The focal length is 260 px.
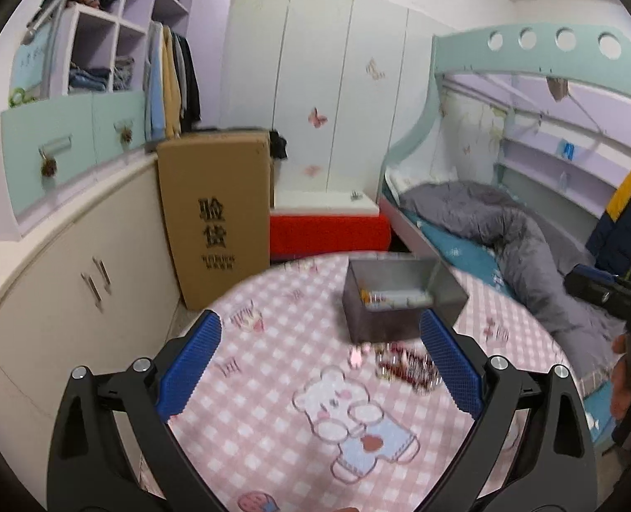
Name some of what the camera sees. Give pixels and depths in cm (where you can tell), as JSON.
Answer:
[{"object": "grey metal box", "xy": [397, 303]}, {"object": "pink checked cloth", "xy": [286, 398], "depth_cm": 22.6}, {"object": "tall cardboard box", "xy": [220, 216], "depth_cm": 95.1}, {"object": "small pink charm", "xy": [355, 353], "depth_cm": 28.0}, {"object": "red bench", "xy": [327, 232], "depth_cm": 147.5}, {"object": "grey quilt", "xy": [504, 232], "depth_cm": 98.7}]

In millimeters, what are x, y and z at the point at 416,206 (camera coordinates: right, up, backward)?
(578, 276, -1365)

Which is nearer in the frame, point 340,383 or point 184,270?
point 340,383

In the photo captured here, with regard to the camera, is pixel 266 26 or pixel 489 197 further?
pixel 489 197

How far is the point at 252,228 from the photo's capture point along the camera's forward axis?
1.02 meters

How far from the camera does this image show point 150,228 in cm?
81.7

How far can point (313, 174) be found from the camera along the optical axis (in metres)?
1.63

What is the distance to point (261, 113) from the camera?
1.35m

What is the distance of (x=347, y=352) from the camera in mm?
282

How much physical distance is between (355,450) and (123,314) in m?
0.76

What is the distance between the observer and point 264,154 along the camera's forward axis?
846 millimetres

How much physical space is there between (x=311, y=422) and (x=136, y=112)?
3.618ft

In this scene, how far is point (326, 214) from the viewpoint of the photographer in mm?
1457

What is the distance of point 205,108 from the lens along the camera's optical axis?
1.19 metres

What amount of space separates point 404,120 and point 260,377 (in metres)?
1.75

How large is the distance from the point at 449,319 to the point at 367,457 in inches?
7.57

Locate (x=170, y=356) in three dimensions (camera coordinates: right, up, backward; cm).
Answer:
(-4.9, -3.5, -7.3)

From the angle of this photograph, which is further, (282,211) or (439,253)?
(282,211)
